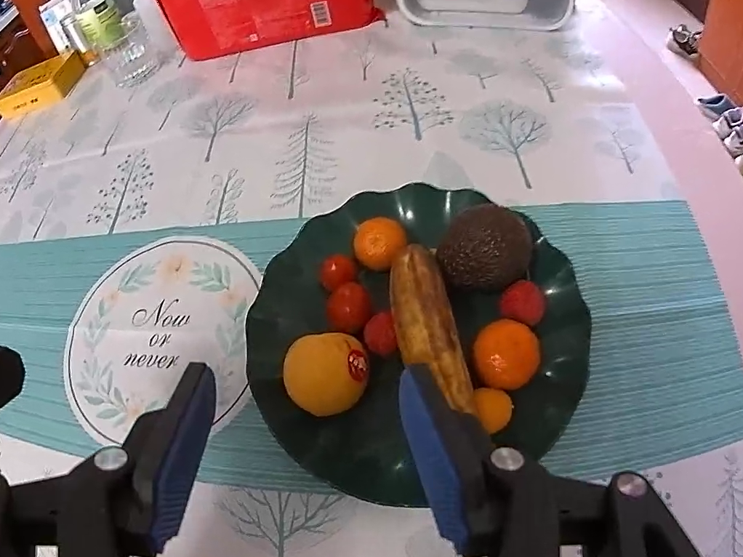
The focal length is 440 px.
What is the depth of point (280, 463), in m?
0.281
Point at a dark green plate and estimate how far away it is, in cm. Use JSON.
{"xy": [277, 295], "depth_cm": 33.2}
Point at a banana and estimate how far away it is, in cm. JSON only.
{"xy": [430, 324], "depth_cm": 24.3}
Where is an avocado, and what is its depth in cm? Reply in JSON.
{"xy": [484, 244], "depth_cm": 27.9}
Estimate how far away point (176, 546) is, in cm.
25.7
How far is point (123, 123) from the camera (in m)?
0.563
